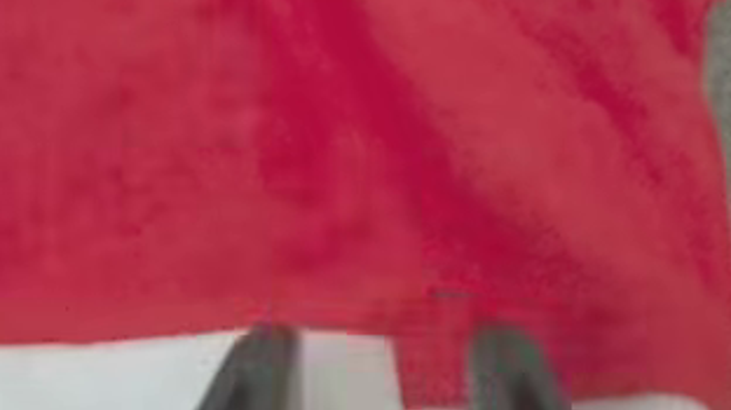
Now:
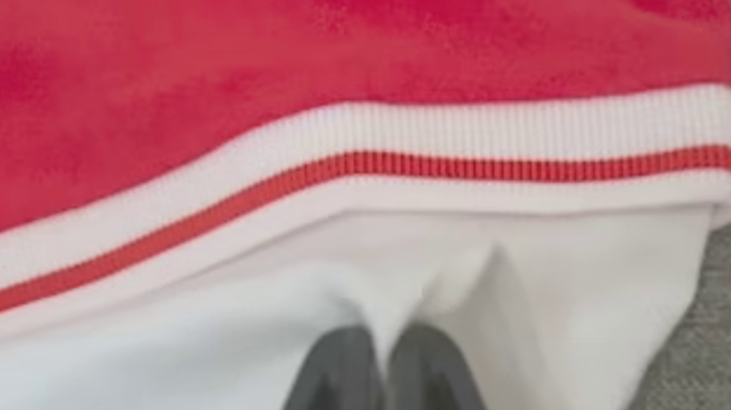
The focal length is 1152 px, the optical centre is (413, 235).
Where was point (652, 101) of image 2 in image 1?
out of view
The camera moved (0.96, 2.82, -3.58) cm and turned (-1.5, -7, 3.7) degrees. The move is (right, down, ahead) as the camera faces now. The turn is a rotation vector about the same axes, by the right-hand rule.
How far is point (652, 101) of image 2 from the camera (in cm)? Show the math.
Match in image 1: out of view, so can't triangulate
Depth: about 13.6 cm
